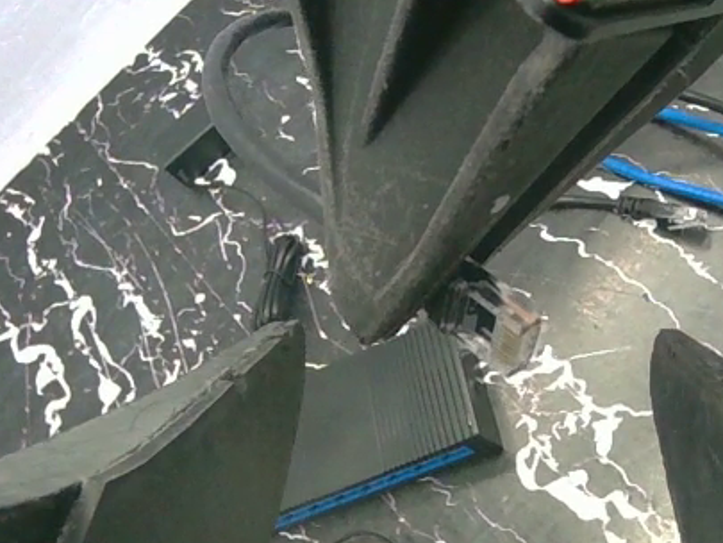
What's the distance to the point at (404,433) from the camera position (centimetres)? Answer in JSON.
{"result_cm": 36.6}
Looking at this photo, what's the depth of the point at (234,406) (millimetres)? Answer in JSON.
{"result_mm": 113}
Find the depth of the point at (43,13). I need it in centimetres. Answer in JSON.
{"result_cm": 63.6}
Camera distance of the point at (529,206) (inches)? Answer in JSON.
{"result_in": 5.0}
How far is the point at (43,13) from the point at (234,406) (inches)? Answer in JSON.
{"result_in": 24.0}
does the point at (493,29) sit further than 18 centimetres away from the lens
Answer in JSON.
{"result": false}
